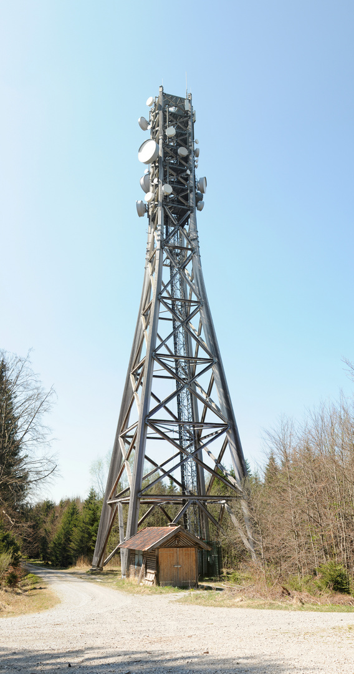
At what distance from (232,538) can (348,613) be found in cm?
730

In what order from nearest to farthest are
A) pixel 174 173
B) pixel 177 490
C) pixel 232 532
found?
pixel 232 532 < pixel 174 173 < pixel 177 490

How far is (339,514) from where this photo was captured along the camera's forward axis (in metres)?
13.6

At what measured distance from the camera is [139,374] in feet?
63.3

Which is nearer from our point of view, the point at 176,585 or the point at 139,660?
the point at 139,660

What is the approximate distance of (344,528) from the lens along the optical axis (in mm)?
13281

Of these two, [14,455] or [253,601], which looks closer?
[253,601]

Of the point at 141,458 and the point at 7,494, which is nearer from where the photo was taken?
the point at 141,458

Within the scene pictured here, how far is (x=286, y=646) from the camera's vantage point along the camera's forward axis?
629 cm

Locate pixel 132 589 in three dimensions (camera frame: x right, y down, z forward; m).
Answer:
(-1.35, 7.64, 13.95)

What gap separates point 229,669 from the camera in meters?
5.30

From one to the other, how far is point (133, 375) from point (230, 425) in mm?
4468

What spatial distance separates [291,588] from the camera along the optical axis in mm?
12539

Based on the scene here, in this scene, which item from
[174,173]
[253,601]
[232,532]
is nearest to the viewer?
[253,601]

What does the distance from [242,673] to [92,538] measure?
29223 mm

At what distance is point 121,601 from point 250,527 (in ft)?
16.6

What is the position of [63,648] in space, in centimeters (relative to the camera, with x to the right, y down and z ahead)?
(-168, 462, 682)

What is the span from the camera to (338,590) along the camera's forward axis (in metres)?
11.7

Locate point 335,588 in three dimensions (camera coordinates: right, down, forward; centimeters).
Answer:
(404, 638, 1171)

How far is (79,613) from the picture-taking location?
10438 mm

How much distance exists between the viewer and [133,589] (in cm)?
1394

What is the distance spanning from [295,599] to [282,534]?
3765mm

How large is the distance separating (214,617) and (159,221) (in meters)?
15.2
